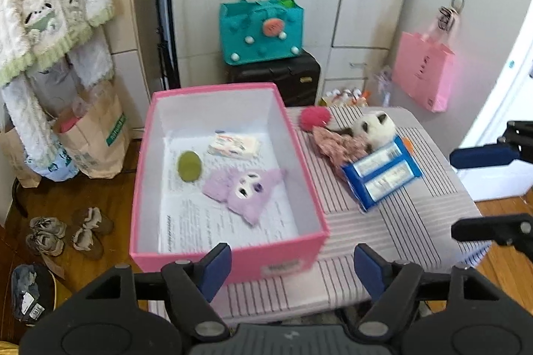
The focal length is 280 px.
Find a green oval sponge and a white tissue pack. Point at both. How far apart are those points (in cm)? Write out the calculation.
Green oval sponge: at (188, 165), depth: about 41.4 cm
White tissue pack: at (234, 146), depth: about 46.2 cm
Gap in the image plane: about 7.3 cm
Depth gap = 46.2 - 41.4 = 4.8 cm
Distance = sqrt(gap in the image plane^2 + depth gap^2) = sqrt(7.3^2 + 4.8^2) = 8.7 cm
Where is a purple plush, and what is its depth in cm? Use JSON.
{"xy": [244, 189], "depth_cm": 39.0}
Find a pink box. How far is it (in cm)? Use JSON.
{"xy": [254, 263], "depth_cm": 28.9}
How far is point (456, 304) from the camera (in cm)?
6.5
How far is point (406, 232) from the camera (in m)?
0.42
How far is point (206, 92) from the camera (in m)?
0.43
